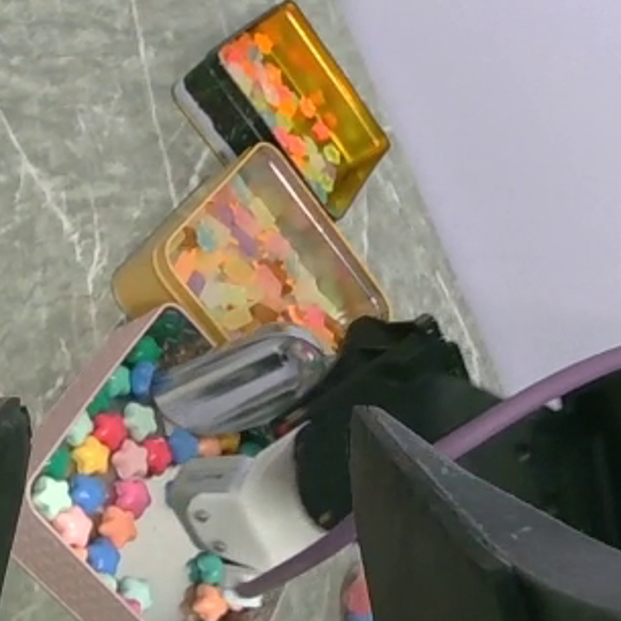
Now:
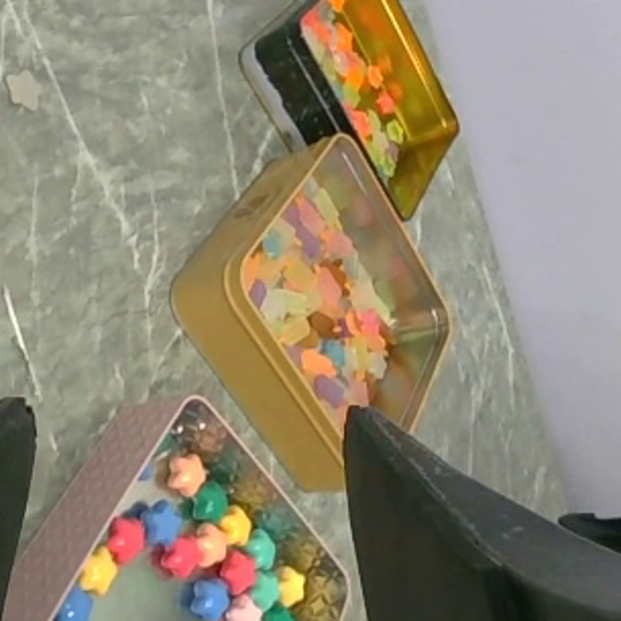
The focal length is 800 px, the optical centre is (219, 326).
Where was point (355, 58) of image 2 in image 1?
[286, 91]
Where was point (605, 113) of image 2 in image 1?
[532, 125]
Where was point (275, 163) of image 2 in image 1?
[211, 178]
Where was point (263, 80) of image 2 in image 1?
[195, 108]
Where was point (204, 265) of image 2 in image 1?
[140, 255]
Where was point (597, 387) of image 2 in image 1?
hidden
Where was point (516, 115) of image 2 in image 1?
[454, 139]
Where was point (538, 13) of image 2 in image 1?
[460, 46]
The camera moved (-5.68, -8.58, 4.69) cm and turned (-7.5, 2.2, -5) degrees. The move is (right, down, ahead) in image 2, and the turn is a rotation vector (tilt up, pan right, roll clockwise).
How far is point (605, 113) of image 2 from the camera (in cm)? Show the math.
In image 1: (532, 125)
Lens distortion: small
With the camera's turn undone = (532, 125) rotated by (7.5, -2.2, 5) degrees = (530, 41)
Parallax in x = 530 - 605 = -75 px
Pixels from centre = 530 - 219 = 311 px
Depth = (focal length * move right - pixels from centre * move ahead) / parallax = (800 * (-5.68) - 311 * 4.69) / (-75) = (-4544 - 1458.59) / (-75) = -6002.59 / (-75) = 80.0 cm
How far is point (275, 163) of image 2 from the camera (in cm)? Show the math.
In image 1: (211, 178)
Lens distortion: small
With the camera's turn undone = (211, 178) rotated by (7.5, -2.2, 5) degrees = (198, 65)
Parallax in y = 65 - 163 = -98 px
Pixels from centre = 65 - 326 = -261 px
Depth = (focal length * move down - pixels from centre * move ahead) / parallax = (800 * (-8.58) - (-261) * 4.69) / (-98) = (-6864 - (-1224.09)) / (-98) = -5639.91 / (-98) = 57.6 cm
